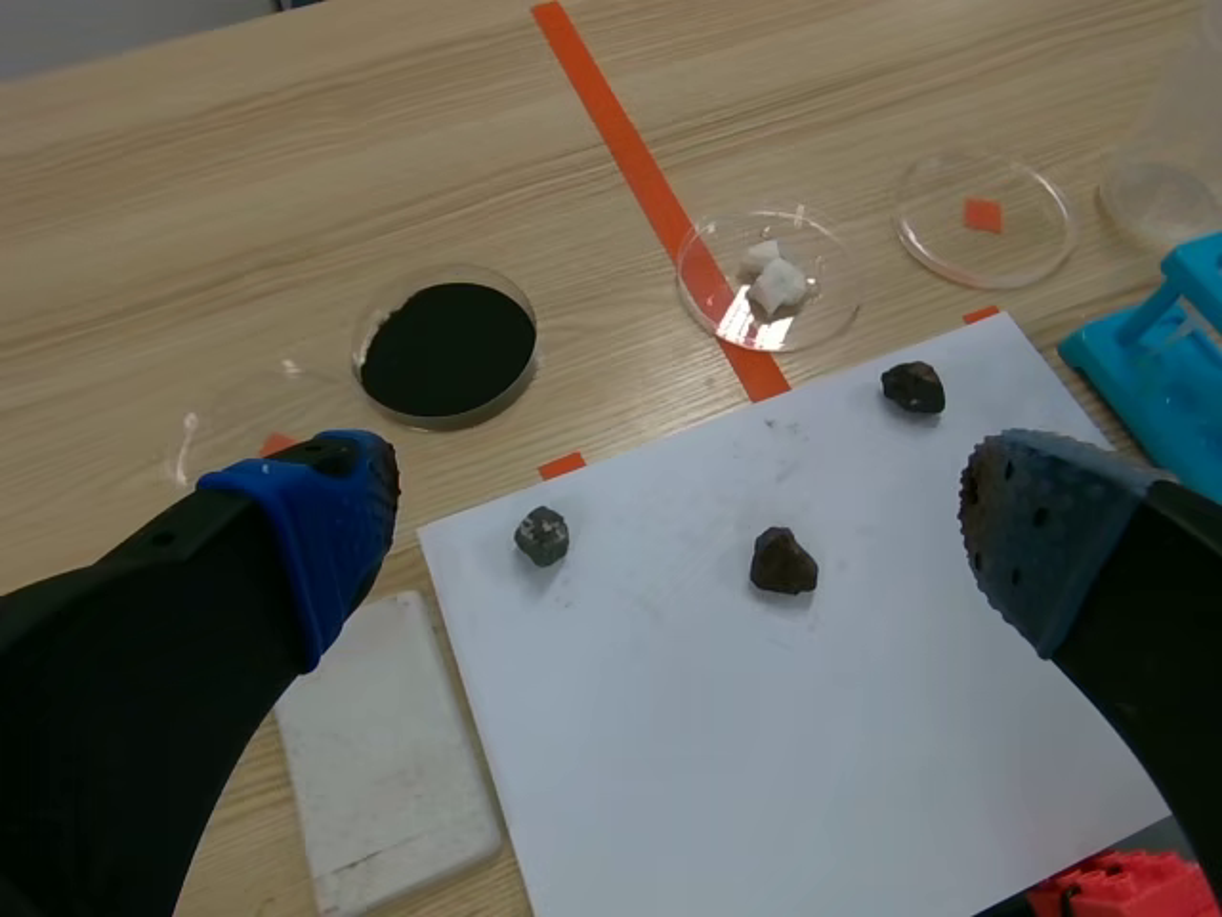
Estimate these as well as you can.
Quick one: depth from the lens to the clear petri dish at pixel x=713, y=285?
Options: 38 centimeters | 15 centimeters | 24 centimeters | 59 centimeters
38 centimeters

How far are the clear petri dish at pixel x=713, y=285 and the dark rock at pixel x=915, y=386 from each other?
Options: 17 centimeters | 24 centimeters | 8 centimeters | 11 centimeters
11 centimeters

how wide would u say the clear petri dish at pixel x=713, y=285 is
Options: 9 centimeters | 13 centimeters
9 centimeters

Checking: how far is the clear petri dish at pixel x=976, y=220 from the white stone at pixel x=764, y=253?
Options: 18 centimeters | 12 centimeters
12 centimeters

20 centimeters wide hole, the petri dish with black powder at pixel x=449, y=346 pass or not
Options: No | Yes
Yes

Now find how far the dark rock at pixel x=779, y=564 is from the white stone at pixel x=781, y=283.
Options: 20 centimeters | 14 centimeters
14 centimeters

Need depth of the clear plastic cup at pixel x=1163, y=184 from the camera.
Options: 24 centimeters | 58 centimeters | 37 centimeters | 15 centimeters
37 centimeters

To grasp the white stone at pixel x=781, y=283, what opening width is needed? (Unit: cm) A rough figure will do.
2 centimeters

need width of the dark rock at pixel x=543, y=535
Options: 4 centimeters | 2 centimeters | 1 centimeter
2 centimeters

